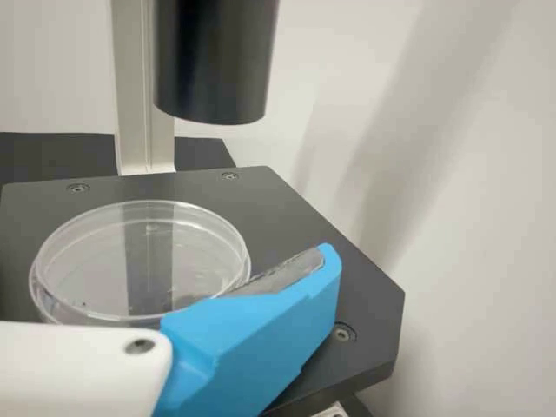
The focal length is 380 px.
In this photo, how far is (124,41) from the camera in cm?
25.2

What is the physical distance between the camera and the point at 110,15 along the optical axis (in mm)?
241

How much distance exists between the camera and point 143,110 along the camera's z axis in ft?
0.925

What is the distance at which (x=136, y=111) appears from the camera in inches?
11.00
